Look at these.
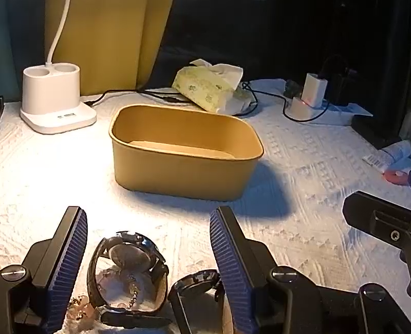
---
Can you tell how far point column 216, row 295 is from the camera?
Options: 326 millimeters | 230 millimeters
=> 230 millimeters
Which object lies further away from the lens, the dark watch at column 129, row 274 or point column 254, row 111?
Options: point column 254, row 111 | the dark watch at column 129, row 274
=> point column 254, row 111
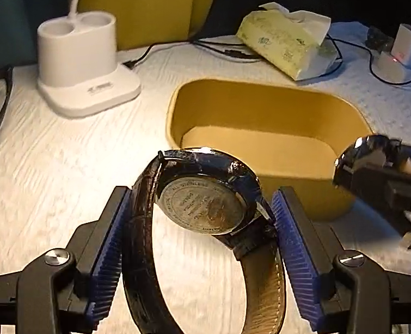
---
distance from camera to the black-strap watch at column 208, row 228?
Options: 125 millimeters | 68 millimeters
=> 125 millimeters
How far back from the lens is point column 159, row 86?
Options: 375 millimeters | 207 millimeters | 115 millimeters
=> 375 millimeters
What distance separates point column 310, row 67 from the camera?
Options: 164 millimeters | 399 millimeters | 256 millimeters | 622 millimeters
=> 399 millimeters
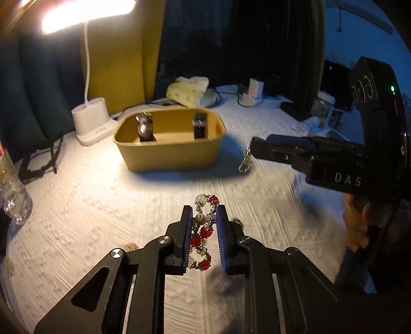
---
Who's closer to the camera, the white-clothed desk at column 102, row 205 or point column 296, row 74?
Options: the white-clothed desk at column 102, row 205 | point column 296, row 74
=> the white-clothed desk at column 102, row 205
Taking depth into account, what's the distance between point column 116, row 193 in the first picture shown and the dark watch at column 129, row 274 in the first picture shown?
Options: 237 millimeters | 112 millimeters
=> 112 millimeters
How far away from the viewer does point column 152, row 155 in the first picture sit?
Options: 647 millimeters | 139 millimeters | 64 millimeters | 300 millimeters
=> 300 millimeters
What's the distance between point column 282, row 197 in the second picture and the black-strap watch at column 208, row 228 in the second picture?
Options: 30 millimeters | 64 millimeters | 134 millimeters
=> 30 millimeters
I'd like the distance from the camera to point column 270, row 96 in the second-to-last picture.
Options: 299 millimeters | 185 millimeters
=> 299 millimeters
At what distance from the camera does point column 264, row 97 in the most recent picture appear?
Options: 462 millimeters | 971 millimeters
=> 462 millimeters
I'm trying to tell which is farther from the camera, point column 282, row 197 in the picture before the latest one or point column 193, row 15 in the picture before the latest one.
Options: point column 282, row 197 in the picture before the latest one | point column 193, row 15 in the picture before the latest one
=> point column 193, row 15 in the picture before the latest one
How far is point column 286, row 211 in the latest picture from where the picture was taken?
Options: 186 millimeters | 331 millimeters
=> 186 millimeters
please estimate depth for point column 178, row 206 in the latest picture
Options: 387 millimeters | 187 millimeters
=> 187 millimeters
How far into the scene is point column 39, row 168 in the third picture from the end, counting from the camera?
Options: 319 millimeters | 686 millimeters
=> 319 millimeters
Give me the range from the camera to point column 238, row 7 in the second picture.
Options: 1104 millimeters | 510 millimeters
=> 510 millimeters
